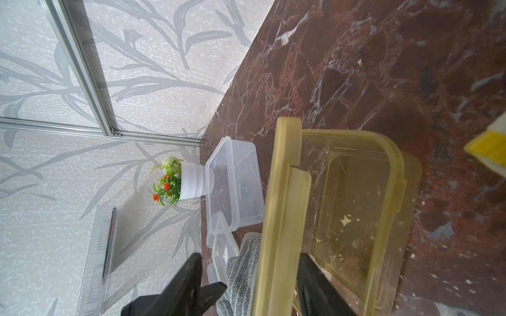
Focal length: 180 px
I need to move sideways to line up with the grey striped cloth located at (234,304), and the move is 0.8 inches left.
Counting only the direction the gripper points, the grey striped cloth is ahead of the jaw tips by 3.5 inches.
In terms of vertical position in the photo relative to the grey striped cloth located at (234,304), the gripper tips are further up.
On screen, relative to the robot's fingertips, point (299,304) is lower.
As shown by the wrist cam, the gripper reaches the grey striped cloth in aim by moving down.
